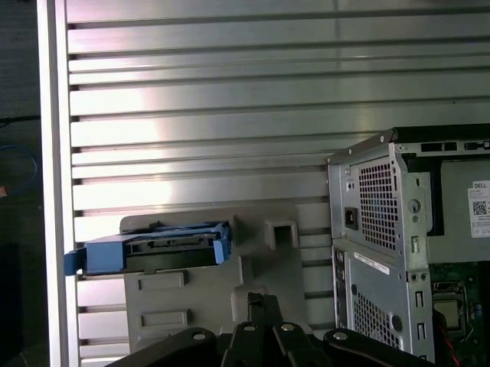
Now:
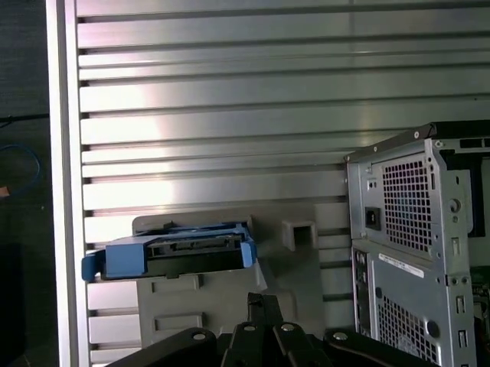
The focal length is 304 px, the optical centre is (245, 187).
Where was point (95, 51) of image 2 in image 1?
[85, 56]
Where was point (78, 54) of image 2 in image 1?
[68, 59]
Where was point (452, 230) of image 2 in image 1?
[412, 229]
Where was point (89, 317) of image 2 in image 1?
[78, 314]
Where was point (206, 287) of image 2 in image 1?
[191, 285]
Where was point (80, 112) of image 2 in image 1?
[70, 116]
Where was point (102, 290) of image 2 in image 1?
[91, 288]
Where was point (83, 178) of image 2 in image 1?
[73, 179]
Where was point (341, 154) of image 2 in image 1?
[324, 155]
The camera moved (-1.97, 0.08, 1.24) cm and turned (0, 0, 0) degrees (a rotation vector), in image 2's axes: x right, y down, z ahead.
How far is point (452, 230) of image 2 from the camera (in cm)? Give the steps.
Same point in image 1: (412, 229)
Lens distortion: small
With the camera's turn undone = (412, 229) rotated by (0, 0, 0) degrees = (412, 229)
Disparity in x = 412 − 452 = -40 px
Pixels from centre = 412 − 245 = 167 px
Depth = (focal length × move right − pixels from centre × move ahead) ÷ disparity = (304 × (-1.97) − 167 × 1.24) ÷ (-40) = (-598.88 − 207.08) ÷ (-40) = -805.96 ÷ (-40) = 20.1 cm
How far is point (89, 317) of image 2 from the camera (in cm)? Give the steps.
Same point in image 1: (78, 314)
Lens distortion: small
With the camera's turn undone = (78, 314) rotated by (0, 0, 0) degrees = (78, 314)
Disparity in x = 78 − 89 = -11 px
Pixels from centre = 78 − 245 = -167 px
Depth = (focal length × move right − pixels from centre × move ahead) ÷ disparity = (304 × (-1.97) − (-167) × 1.24) ÷ (-11) = (-598.88 − (-207.08)) ÷ (-11) = -391.8 ÷ (-11) = 35.6 cm
